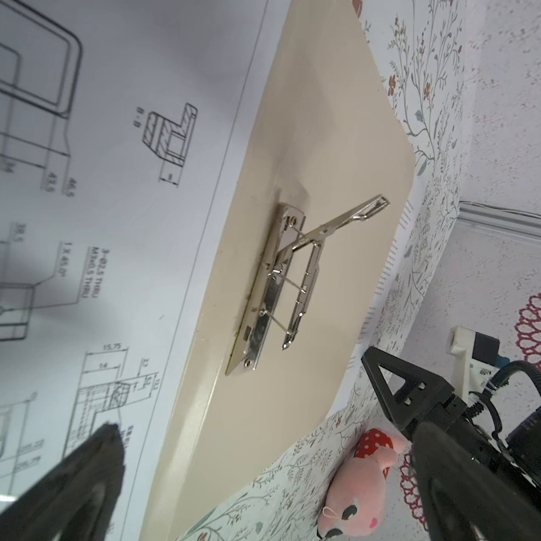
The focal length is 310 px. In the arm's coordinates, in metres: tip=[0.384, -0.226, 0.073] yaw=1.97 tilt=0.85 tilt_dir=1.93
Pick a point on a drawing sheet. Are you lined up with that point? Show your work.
Drawing sheet: at (57, 117)
Where the gripper would land, going straight down: (152, 341)
Offset right in the picture ≈ -0.013 m
Offset up in the picture ≈ 0.083 m
Picture right, in the arm's axes = (cos(yaw), sin(yaw)) = (cos(1.97), sin(1.97)) = (-0.389, 0.921)
Picture up, in the arm's axes = (-sin(yaw), cos(yaw)) = (-0.921, -0.389)
Move = offset right * picture right + offset up * picture up = -0.013 * (-0.389, 0.921) + 0.083 * (-0.921, -0.389) = (-0.071, -0.044) m
Target = tip + move = (0.384, -0.226) + (-0.071, -0.044) = (0.313, -0.270) m
Length of the move = sqrt((-0.071)^2 + (-0.044)^2) = 0.084 m
Lined up (within 0.02 m)? 0.084 >= 0.02, so no
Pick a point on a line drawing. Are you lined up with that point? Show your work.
Line drawing: at (167, 136)
Where the gripper would land, going straight down: (152, 341)
Offset right in the picture ≈ 0.020 m
Offset up in the picture ≈ 0.076 m
Picture right, in the arm's axes = (cos(yaw), sin(yaw)) = (cos(1.97), sin(1.97)) = (-0.389, 0.921)
Picture up, in the arm's axes = (-sin(yaw), cos(yaw)) = (-0.921, -0.389)
Move = offset right * picture right + offset up * picture up = 0.020 * (-0.389, 0.921) + 0.076 * (-0.921, -0.389) = (-0.078, -0.011) m
Target = tip + move = (0.384, -0.226) + (-0.078, -0.011) = (0.306, -0.237) m
Length of the move = sqrt((-0.078)^2 + (-0.011)^2) = 0.079 m
Lined up (within 0.02 m)? 0.079 >= 0.02, so no
